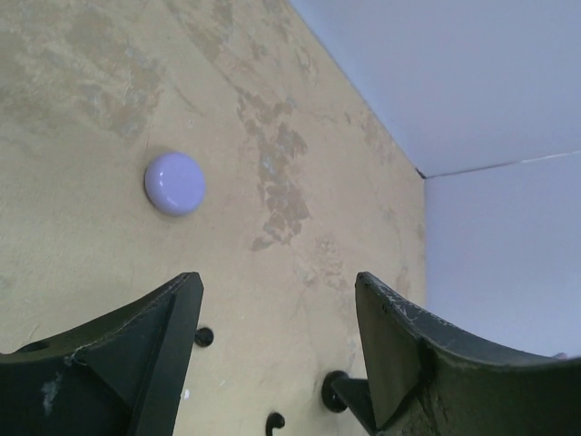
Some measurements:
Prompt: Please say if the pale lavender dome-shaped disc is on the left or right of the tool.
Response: left

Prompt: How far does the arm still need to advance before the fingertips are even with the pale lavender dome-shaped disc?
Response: ~12.3 cm

